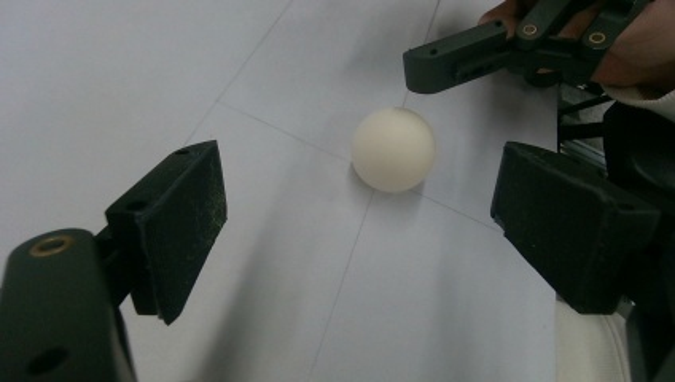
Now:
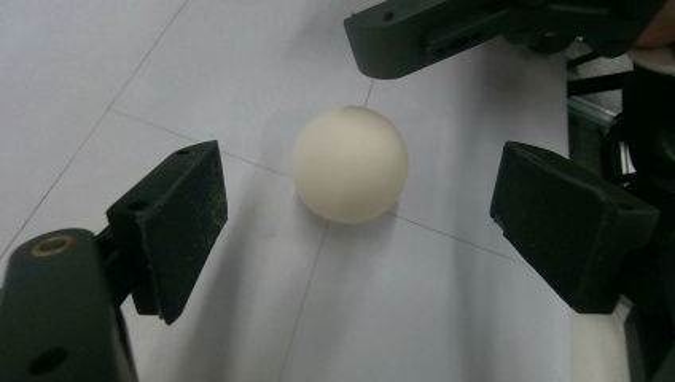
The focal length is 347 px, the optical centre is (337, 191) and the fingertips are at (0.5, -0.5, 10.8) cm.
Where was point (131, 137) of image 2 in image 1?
[233, 122]
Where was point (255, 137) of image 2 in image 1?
[320, 129]
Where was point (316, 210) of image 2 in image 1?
[367, 181]
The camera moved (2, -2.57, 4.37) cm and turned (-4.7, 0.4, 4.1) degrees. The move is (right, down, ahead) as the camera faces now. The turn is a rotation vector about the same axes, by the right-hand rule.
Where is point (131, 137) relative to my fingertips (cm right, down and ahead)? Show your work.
Same point in image 1: (233, 122)
Lens distortion: small
Without the rotation = (233, 122) rotated by (4.7, -0.4, -4.1) degrees = (223, 100)
Disparity in x = 223 - 131 = 92 px
Pixels from centre = 223 - 337 = -114 px
Depth = (focal length · move right - pixels from centre · move ahead) / disparity = (347 · 2 - (-114) · 4.37) / 92 = (694 - (-498.18)) / 92 = 1192.18 / 92 = 13.0 cm
Right of the camera = (x - centre x) · depth / focal length = (131 - 337) · 13.0 / 347 = -7.7 cm
Down from the camera = (y - centre y) · depth / focal length = (137 - 191) · 13.0 / 347 = -2.0 cm
Offset = (right, down, depth) - fingertips = (-7.7, -2.0, 13.0) - (0.5, -0.5, 10.8) = (-8.2, -1.5, 2.2) cm
Would closing now pinch that exact spot? no
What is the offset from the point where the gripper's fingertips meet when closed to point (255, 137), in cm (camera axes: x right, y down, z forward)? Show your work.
Same point in image 1: (320, 129)
Lens distortion: small
Without the rotation = (320, 129) rotated by (4.7, -0.4, -4.1) degrees = (312, 101)
Disparity in x = 312 - 255 = 57 px
Pixels from centre = 312 - 337 = -25 px
Depth = (focal length · move right - pixels from centre · move ahead) / disparity = (347 · 2 - (-25) · 4.37) / 57 = (694 - (-109.25)) / 57 = 803.25 / 57 = 14.1 cm
Right of the camera = (x - centre x) · depth / focal length = (255 - 337) · 14.1 / 347 = -3.3 cm
Down from the camera = (y - centre y) · depth / focal length = (137 - 191) · 14.1 / 347 = -2.2 cm
Offset = (right, down, depth) - fingertips = (-3.3, -2.2, 14.1) - (0.5, -0.5, 10.8) = (-3.8, -1.7, 3.3) cm
Would closing now pinch that exact spot? no
